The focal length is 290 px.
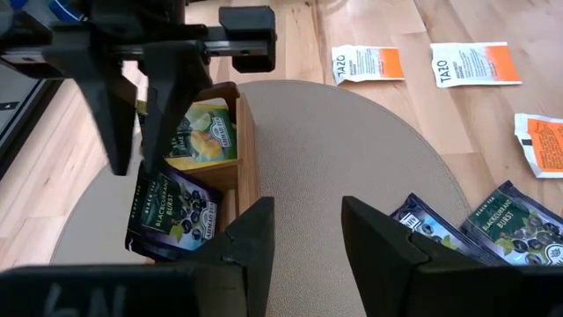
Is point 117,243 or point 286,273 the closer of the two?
point 286,273

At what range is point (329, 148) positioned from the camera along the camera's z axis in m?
0.287

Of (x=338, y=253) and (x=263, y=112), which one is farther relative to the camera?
(x=263, y=112)

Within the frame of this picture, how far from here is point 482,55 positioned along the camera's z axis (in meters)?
0.321

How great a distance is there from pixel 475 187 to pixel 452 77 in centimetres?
13.7

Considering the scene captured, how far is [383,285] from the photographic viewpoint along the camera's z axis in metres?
0.072

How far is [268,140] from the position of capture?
304 millimetres

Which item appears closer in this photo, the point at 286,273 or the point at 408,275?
the point at 408,275

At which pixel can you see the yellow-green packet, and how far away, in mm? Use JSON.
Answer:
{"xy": [198, 135], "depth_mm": 256}

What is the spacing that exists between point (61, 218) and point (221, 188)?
0.579 feet

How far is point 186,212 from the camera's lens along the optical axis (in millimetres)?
218

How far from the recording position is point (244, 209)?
0.219 metres

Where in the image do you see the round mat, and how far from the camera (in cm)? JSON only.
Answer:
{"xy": [352, 159], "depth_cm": 27.7}

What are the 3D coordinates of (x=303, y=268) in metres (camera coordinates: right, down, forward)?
(0.016, 0.086, 0.229)

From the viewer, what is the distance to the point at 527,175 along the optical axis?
9.62 inches

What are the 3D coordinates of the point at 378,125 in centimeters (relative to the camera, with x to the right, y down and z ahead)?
(9.8, -3.7, 29.4)

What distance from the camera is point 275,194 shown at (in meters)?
0.268

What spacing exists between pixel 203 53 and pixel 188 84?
2.8 cm

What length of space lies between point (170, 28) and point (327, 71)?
0.711 feet
